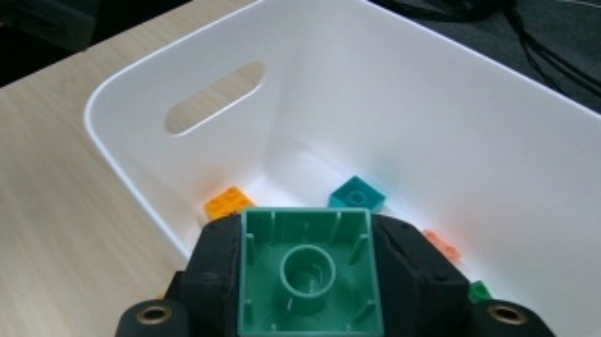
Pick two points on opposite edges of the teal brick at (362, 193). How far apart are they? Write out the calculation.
True size: about 3.9 cm
Endpoints: (335, 191), (385, 196)
Size in the image = sqrt((385 - 335)^2 + (196 - 191)^2) = 50 px
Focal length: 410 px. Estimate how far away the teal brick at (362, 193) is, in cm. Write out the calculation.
Distance from the camera = focal length * true size / size in the image = 410 * 3.9 / 50 = 32.0 cm
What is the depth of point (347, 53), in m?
0.279
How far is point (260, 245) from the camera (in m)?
0.106
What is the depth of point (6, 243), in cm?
34.1
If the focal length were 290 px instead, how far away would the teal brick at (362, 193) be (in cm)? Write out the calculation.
Distance from the camera = focal length * true size / size in the image = 290 * 3.9 / 50 = 22.6 cm
